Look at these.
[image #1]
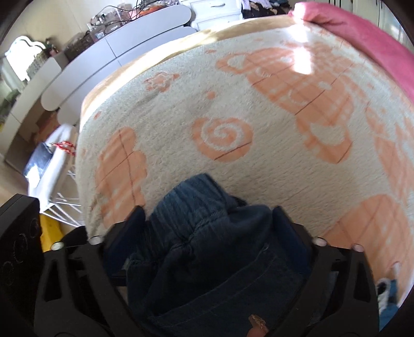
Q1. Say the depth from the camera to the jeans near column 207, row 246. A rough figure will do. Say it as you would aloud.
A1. Seventy-eight millimetres.

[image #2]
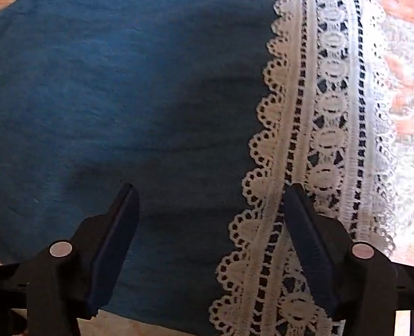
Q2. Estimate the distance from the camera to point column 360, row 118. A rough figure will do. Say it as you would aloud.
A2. One hundred thirty-eight millimetres.

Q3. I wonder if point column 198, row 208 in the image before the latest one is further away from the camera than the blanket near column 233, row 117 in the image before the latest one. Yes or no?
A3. No.

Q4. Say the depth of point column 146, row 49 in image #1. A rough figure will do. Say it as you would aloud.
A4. Seven hundred ninety millimetres.

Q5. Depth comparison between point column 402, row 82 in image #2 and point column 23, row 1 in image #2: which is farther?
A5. Point column 23, row 1 in image #2.

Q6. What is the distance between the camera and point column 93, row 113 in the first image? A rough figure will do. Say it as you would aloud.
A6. Two hundred sixty millimetres.

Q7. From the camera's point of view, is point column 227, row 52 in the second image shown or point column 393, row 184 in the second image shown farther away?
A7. Point column 227, row 52 in the second image shown.

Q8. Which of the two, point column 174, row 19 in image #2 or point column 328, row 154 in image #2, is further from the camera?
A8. Point column 174, row 19 in image #2.

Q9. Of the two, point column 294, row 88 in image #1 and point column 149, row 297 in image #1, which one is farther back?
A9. Point column 294, row 88 in image #1.

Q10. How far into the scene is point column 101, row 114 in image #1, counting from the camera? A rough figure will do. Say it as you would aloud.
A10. Two hundred forty-six millimetres.

